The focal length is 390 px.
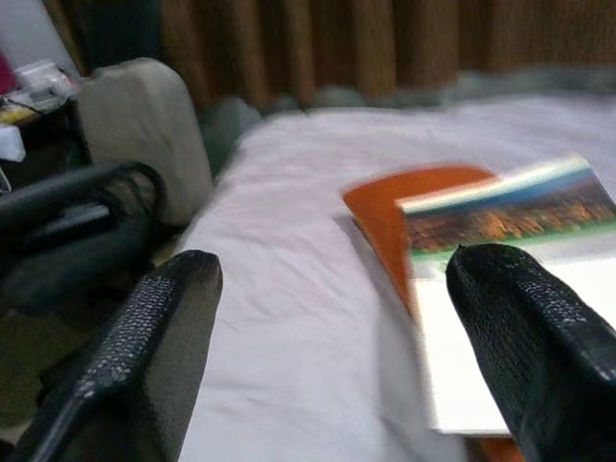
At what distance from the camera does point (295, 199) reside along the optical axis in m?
0.749

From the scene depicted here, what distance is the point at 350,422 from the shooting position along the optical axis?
36.1cm

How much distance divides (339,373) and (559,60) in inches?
38.25

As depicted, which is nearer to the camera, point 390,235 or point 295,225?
point 390,235

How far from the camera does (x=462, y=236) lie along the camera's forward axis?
40.6cm

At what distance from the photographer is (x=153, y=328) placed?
0.209ft

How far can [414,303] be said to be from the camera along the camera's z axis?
1.177ft

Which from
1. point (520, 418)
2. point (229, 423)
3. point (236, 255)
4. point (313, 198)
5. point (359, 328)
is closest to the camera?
point (520, 418)

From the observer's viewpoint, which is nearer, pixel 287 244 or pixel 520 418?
pixel 520 418

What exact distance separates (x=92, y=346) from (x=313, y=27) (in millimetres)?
1025

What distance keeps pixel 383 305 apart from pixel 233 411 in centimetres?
20.6

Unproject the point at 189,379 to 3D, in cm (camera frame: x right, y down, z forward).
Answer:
(-2.4, 2.9, 7.7)

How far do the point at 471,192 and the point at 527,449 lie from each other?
1.390ft

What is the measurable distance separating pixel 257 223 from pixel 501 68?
745mm

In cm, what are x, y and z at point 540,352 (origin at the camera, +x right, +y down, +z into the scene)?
(3.9, 2.1, 6.6)

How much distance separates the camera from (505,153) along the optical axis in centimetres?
82.6

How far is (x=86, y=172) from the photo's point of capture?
72.4cm

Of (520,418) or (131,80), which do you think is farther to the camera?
(131,80)

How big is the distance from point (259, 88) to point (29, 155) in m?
0.559

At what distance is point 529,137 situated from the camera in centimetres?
86.5

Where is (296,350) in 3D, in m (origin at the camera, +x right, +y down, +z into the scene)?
(-0.016, 0.135, 0.440)

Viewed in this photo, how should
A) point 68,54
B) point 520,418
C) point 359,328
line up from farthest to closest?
point 68,54 → point 359,328 → point 520,418

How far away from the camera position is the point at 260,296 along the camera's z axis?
52.6 cm
